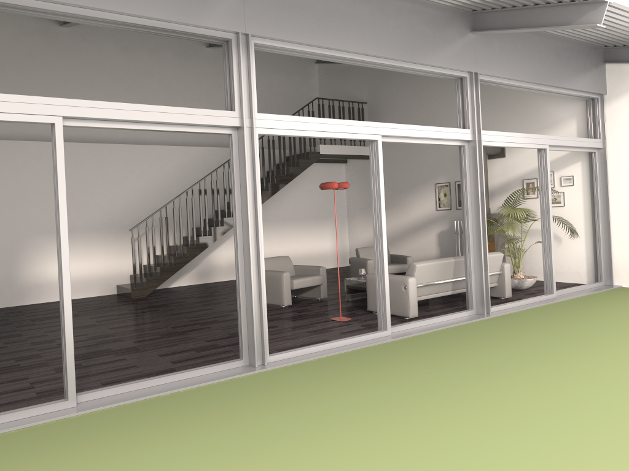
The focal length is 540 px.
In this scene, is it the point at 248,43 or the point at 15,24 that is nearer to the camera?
the point at 248,43

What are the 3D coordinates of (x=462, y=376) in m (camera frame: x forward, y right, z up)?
(4.44, 1.20, -1.33)

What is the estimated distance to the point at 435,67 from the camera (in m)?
6.49

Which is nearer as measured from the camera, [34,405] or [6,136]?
[34,405]

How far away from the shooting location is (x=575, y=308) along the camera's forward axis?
7.03 m

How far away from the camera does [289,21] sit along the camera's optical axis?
5247 millimetres

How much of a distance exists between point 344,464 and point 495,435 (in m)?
0.97

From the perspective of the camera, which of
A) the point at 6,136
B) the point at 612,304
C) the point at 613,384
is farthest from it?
the point at 6,136

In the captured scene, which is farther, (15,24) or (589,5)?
(15,24)

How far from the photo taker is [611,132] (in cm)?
865

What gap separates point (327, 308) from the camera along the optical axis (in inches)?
315

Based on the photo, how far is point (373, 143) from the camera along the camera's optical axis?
236 inches

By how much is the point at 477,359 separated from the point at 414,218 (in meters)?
7.50

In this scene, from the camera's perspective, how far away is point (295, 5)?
5294 millimetres

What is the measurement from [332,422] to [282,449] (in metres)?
0.48

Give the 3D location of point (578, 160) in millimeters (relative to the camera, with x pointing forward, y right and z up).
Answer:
(9106, 4424, 906)

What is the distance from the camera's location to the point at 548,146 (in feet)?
25.6

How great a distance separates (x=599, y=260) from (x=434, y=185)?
12.6 feet

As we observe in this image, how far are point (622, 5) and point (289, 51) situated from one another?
11.8 ft

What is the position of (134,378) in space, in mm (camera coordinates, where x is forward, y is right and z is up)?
(4868, -1607, -1466)

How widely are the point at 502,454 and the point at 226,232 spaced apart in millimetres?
8686

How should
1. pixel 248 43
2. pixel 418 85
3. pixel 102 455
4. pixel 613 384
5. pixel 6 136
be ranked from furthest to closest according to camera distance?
pixel 418 85
pixel 6 136
pixel 248 43
pixel 613 384
pixel 102 455

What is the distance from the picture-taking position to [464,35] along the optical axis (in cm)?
673
